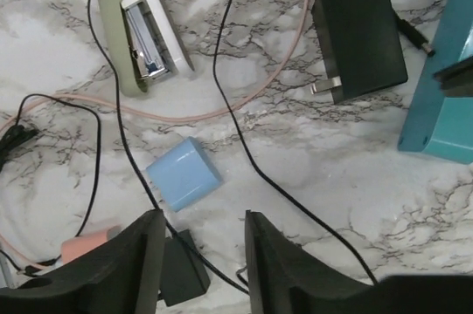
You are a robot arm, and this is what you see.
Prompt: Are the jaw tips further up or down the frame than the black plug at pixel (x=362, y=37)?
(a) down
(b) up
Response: a

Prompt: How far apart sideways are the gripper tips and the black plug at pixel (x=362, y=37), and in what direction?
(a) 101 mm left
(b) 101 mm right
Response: b

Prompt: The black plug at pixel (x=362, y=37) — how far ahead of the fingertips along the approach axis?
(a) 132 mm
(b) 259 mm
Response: a

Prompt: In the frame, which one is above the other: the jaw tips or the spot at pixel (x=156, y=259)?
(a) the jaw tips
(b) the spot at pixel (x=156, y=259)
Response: a

